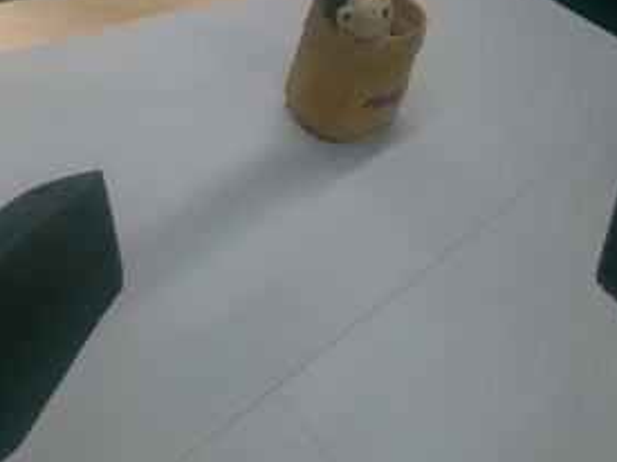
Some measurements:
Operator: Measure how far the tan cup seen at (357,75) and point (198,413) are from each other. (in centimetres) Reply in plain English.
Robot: Best guess: 21 cm.
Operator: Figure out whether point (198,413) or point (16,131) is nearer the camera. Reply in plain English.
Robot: Point (198,413), by the look of it.
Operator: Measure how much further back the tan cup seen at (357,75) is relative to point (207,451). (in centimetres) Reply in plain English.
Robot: by 9 cm
